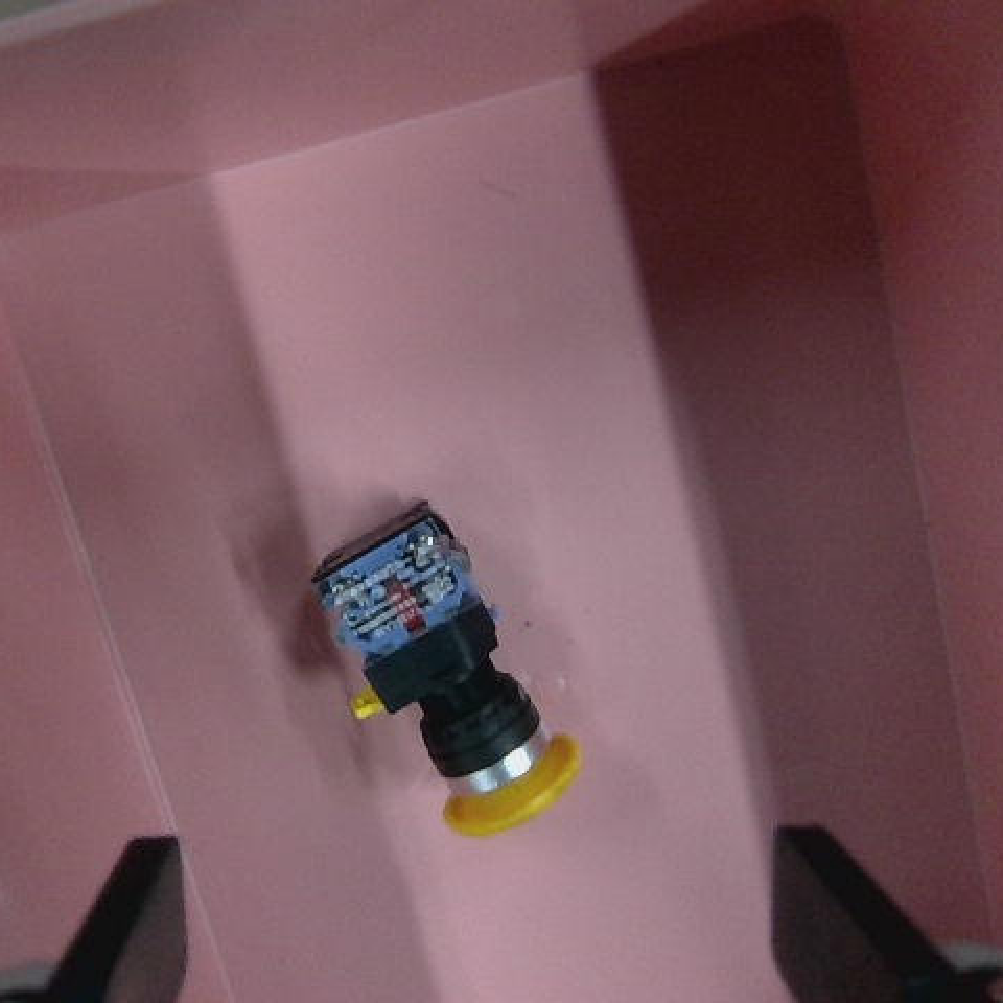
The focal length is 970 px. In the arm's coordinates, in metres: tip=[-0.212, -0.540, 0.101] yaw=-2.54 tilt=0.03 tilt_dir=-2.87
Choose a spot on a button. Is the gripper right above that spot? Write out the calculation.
Button: at (439, 667)
Going straight down, the gripper lands at: (443, 710)
Error right in the image ≈ -0.001 m
Error up in the image ≈ 0.011 m
Image right, in the arm's axes = (cos(yaw), sin(yaw)) = (cos(-2.54), sin(-2.54)) = (-0.824, -0.566)
Image up, in the arm's axes = (-sin(yaw), cos(yaw)) = (0.566, -0.824)
Move = error right × image right + error up × image up = -0.001 × (-0.824, -0.566) + 0.011 × (0.566, -0.824) = (0.007, -0.008) m
Goal = tip + move = (-0.212, -0.540) + (0.007, -0.008) = (-0.205, -0.548) m
Length of the move = √(0.007² + (-0.008)²) = 0.011 m
Lined up (within 0.02 m)? 0.011 < 0.02, so yes
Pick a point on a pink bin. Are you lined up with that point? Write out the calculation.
Pink bin: at (38, 525)
Going straight down, the gripper lands at: (443, 710)
Error right in the image ≈ -0.098 m
Error up in the image ≈ 0.047 m
Image right, in the arm's axes = (cos(yaw), sin(yaw)) = (cos(-2.54), sin(-2.54)) = (-0.824, -0.566)
Image up, in the arm's axes = (-sin(yaw), cos(yaw)) = (0.566, -0.824)
Move = error right × image right + error up × image up = -0.098 × (-0.824, -0.566) + 0.047 × (0.566, -0.824) = (0.107, 0.017) m
Goal = tip + move = (-0.212, -0.540) + (0.107, 0.017) = (-0.105, -0.523) m
Length of the move = √(0.107² + 0.017²) = 0.108 m
Lined up (within 0.02 m)? 0.108 ≥ 0.02, so no
